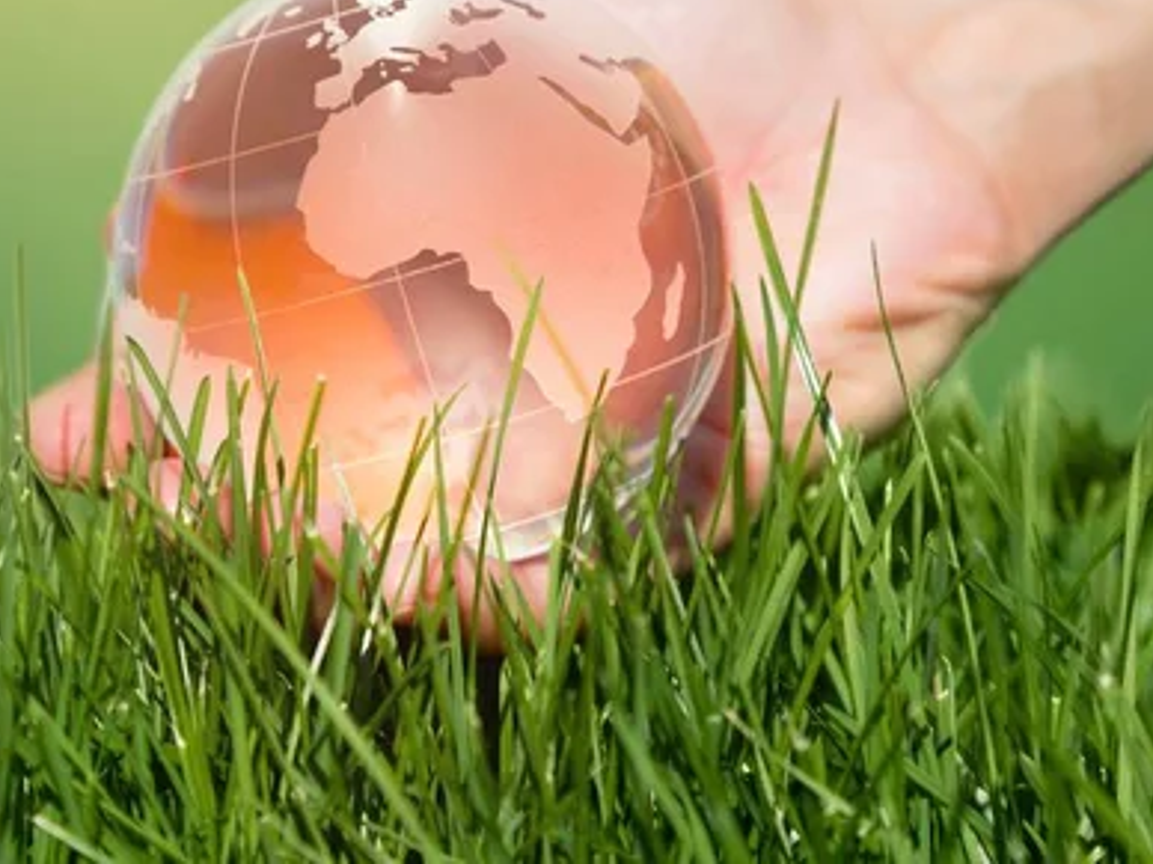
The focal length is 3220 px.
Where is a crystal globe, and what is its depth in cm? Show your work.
Pixel: (426, 241)
Edges: (135, 152), (723, 336)
Apparent size = sqrt((723 - 135)^2 + (336 - 152)^2) = 616 px
Actual size ≈ 8.4 cm
Distance from the camera = focal length * actual size / apparent size = 3220 * 8.4 / 616 = 43.9 cm
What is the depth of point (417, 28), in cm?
44.3
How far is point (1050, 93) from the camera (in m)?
0.542
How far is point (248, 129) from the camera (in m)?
0.441
